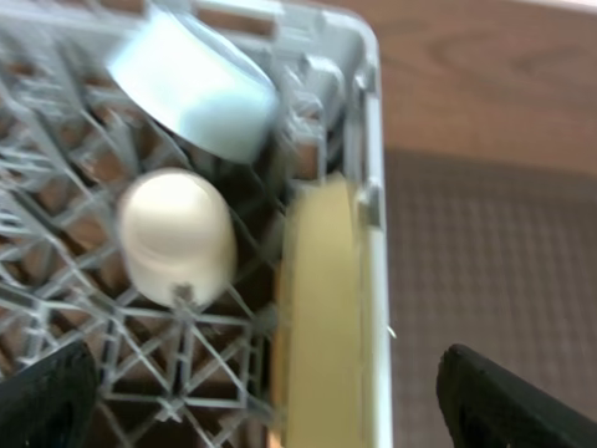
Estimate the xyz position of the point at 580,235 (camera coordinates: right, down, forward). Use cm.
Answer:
(26.7, 1.1, 40.7)

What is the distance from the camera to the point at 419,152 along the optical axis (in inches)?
15.57

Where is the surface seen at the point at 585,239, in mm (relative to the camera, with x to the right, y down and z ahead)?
(272, 15, 407)

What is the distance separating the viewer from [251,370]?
0.283m

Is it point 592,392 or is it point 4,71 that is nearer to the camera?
point 4,71

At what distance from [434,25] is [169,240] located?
0.404 m

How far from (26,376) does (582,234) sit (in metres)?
0.466

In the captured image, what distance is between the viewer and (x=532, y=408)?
66 mm

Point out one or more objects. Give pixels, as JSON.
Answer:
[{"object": "plate", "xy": [322, 310]}]

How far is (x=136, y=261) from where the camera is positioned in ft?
0.661

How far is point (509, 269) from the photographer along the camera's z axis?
374 millimetres

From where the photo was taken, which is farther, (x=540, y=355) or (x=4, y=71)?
(x=540, y=355)

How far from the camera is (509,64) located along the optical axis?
46.6cm

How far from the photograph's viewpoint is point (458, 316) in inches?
13.67

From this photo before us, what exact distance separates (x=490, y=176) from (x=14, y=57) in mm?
439

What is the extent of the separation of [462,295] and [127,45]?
0.318 m

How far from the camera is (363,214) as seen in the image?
9.78 inches
